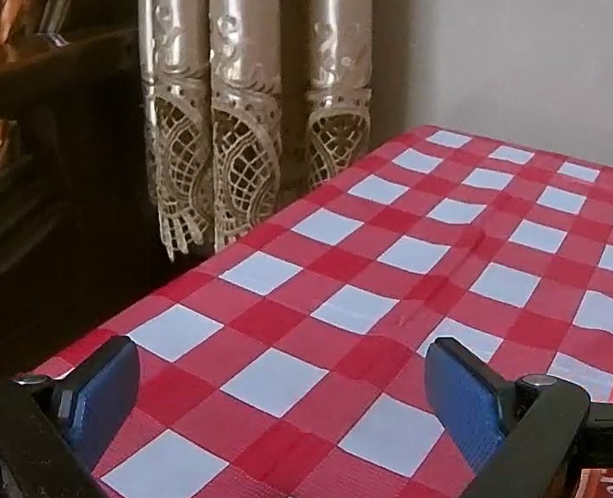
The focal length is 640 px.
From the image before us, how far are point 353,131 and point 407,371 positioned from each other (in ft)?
1.12

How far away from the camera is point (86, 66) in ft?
1.85

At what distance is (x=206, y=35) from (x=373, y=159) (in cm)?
18.1

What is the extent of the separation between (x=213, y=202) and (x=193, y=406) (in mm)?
344

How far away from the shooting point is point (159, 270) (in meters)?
0.70

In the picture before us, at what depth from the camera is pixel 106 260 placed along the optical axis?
666 millimetres

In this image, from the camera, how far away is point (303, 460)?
0.22 metres

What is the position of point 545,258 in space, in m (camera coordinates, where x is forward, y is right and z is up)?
(0.347, 0.135, -0.007)

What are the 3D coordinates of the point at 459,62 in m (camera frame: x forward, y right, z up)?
(0.567, 0.143, 0.171)

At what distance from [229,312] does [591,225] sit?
0.784 ft

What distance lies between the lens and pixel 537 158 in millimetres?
486

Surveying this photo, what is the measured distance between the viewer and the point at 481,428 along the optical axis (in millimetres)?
109

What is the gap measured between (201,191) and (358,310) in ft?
1.00

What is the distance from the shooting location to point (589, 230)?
1.244 ft

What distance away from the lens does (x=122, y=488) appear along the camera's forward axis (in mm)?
204

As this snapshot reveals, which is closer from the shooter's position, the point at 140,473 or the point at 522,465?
the point at 522,465

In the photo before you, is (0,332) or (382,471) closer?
(382,471)

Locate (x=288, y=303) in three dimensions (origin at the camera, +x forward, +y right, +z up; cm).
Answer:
(30.9, -0.9, -2.6)

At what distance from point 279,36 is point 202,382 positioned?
351 mm

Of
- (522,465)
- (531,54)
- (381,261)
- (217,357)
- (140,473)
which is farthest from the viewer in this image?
(531,54)

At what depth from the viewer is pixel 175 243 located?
0.60m

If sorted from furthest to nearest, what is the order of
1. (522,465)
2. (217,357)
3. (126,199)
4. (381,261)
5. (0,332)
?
(126,199) > (0,332) > (381,261) > (217,357) > (522,465)
